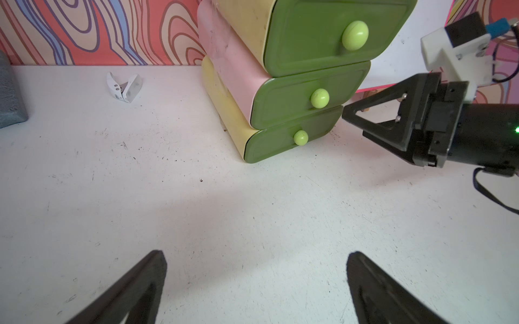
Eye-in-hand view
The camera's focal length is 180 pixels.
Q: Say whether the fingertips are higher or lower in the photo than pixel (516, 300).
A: The fingertips are higher in the photo.
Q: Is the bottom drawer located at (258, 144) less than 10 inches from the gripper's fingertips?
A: yes
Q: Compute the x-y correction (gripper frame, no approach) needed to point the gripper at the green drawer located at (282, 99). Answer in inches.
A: In the gripper's frame, pointing the fingers straight at the green drawer located at (282, 99) calls for a shift of 1.0 inches to the right and 2.0 inches up.
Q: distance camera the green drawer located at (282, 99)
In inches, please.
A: The camera sees the green drawer located at (282, 99) at a depth of 8.5 inches.
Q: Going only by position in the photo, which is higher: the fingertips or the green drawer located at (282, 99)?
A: The green drawer located at (282, 99) is higher in the photo.
